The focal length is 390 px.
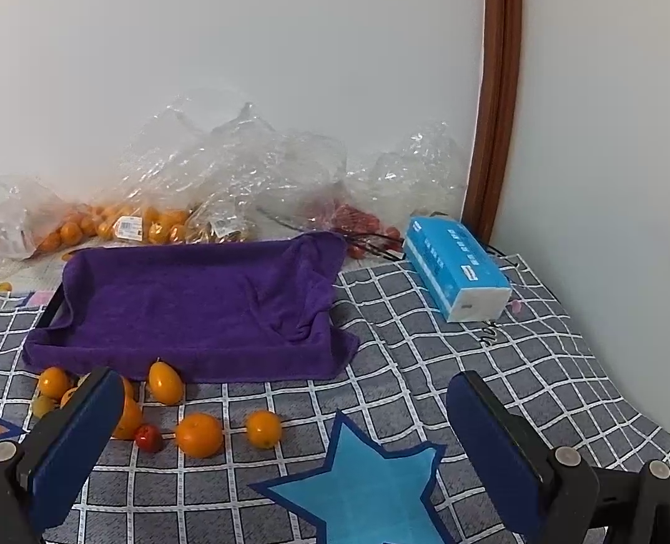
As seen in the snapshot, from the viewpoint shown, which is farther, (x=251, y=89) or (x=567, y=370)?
(x=251, y=89)

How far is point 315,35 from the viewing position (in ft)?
1.786

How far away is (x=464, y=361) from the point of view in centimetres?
39.4

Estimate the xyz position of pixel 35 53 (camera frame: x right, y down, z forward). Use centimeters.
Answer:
(-50.2, -38.1, 43.0)

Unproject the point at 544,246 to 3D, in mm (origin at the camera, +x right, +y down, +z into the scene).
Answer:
(364, -41, 594)

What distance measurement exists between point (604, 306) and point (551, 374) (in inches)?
7.12

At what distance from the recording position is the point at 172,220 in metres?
0.565

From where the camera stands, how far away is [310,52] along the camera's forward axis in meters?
0.559

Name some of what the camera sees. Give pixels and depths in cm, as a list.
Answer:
- blue tissue box [457,268]: 44.5 cm
- small red fruit [149,438]: 27.8 cm
- oval orange fruit [165,381]: 32.0 cm
- purple towel [192,305]: 44.6 cm

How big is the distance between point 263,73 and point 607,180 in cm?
55.4

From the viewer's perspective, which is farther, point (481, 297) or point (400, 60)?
point (400, 60)

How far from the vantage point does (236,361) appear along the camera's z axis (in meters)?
0.353

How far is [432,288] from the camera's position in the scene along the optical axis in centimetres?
48.1

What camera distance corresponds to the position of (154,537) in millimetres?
216

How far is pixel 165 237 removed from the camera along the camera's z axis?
550 mm

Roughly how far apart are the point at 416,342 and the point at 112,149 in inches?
22.73

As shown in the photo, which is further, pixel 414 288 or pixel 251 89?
pixel 251 89

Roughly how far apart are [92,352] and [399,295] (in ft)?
1.191
